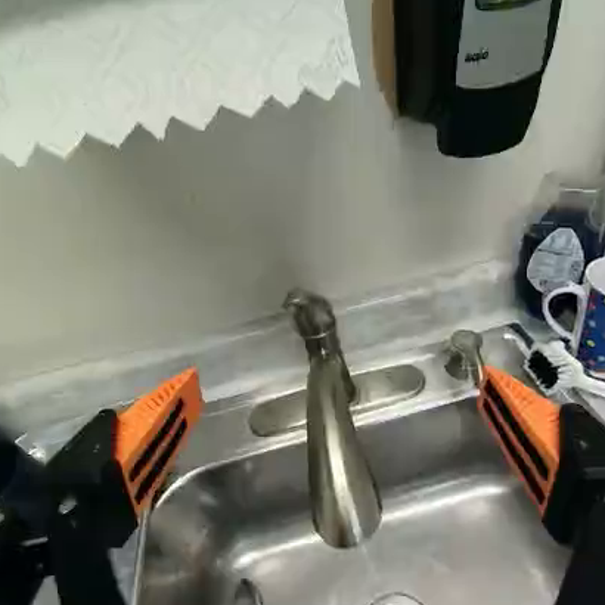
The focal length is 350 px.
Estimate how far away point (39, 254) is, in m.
0.41
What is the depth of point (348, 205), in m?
0.45
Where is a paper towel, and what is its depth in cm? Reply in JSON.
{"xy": [55, 36], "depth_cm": 15.9}
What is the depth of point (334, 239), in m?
0.47
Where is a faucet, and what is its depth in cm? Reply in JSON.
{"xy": [344, 495], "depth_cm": 24.1}
